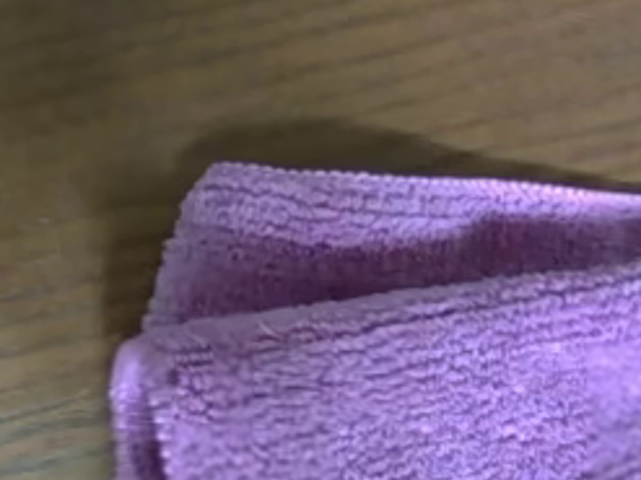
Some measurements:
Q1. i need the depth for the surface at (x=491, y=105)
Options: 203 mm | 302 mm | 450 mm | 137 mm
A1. 203 mm

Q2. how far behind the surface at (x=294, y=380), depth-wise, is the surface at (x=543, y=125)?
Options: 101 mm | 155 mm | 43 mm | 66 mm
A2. 43 mm

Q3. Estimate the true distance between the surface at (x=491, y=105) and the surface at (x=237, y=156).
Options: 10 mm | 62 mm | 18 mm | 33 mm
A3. 62 mm

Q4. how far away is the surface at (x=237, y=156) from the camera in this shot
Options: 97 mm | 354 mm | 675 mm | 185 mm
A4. 185 mm

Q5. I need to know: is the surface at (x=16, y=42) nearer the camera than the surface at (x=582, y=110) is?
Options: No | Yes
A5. Yes

